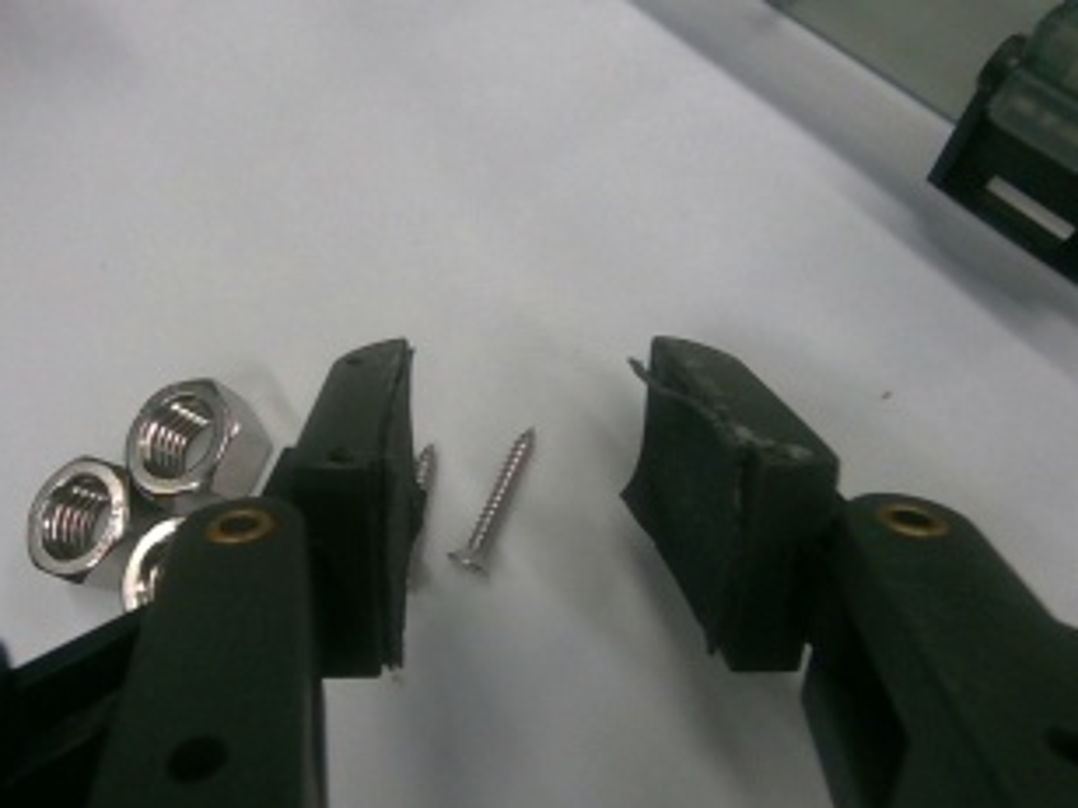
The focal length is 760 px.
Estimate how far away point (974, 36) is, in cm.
10.9
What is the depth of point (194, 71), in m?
0.177
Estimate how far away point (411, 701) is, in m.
0.113
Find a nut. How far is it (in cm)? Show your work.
Pixel: (201, 442)
Opposite edges: (126, 463), (261, 424)
Apparent span = sqrt((261 - 126)**2 + (463 - 424)**2) = 141 px
Actual span ~ 2.3 cm
Depth = focal length * actual span / apparent span = 760 * 2.3 / 141 = 12.4 cm
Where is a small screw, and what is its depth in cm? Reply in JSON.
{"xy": [474, 550], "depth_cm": 11.6}
